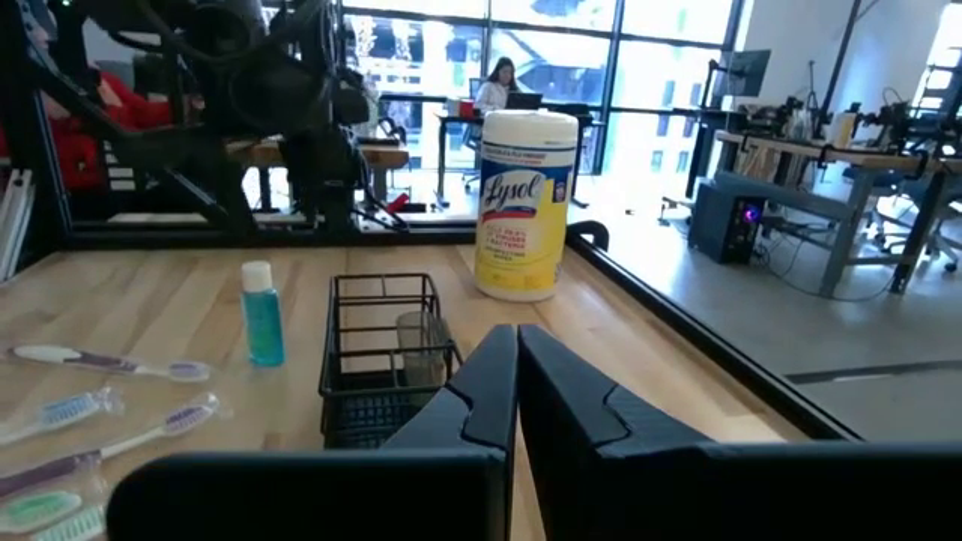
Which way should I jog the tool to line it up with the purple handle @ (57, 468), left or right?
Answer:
left
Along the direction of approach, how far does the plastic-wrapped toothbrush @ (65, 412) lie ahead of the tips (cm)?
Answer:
around 18.0 cm
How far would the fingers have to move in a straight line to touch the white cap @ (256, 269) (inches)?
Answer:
around 13.3 in
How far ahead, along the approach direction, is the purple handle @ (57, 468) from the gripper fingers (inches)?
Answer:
around 5.4 in
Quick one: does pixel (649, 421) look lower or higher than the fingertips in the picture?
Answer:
lower
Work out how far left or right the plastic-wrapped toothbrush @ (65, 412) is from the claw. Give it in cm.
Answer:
left 29.7 cm
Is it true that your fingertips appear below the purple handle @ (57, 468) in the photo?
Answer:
no
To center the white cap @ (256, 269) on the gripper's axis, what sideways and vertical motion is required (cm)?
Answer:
left 18.9 cm, down 8.4 cm
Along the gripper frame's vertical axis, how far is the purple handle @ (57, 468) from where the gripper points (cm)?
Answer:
down 16.5 cm
